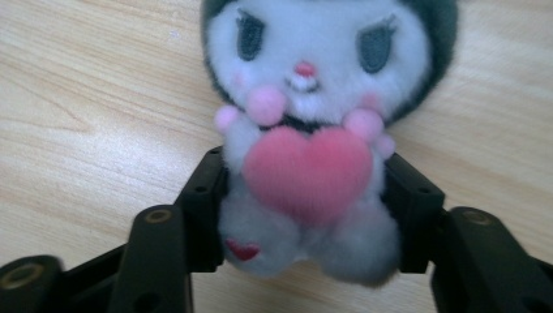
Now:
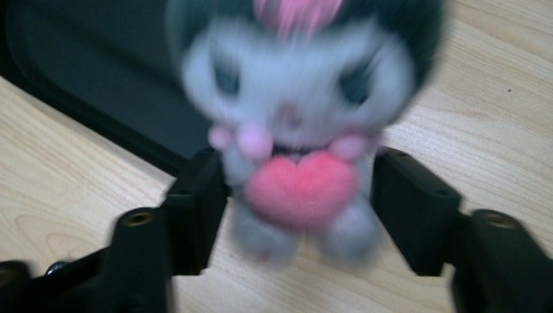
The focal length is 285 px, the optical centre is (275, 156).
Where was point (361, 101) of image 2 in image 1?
moved
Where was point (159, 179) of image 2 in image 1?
out of view
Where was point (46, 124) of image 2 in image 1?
out of view
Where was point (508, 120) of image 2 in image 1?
out of view
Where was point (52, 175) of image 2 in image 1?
out of view
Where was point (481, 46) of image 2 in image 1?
out of view
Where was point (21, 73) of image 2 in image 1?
out of view
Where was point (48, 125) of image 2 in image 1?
out of view
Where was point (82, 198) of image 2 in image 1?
out of view
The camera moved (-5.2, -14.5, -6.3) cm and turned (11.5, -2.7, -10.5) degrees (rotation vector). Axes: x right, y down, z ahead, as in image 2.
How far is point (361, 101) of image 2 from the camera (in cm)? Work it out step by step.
Same point in image 1: it moved, so can't triangulate
Depth ≈ 7.7 cm
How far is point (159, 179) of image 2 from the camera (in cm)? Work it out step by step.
Same point in image 1: out of view, so can't triangulate
Depth ≈ 20.7 cm
